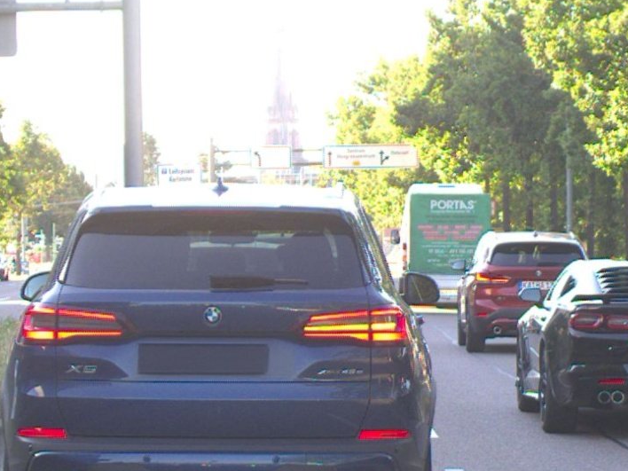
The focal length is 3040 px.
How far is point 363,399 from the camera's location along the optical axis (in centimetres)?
1272

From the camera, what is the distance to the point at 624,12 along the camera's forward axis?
63.4m

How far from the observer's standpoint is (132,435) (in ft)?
41.6

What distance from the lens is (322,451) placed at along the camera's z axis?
41.8ft

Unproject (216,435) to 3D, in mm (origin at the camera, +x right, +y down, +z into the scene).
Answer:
(-404, 826, 12649)

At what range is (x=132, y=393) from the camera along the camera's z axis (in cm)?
1269

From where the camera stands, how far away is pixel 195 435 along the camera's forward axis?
12683 mm

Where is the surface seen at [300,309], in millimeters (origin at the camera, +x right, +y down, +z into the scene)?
(-56, 305, 12659)

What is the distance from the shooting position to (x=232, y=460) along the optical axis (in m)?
12.7

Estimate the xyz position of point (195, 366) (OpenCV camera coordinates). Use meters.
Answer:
(-0.50, 0.55, 12.72)

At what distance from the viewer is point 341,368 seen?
41.6ft

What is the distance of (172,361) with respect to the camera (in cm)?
1255
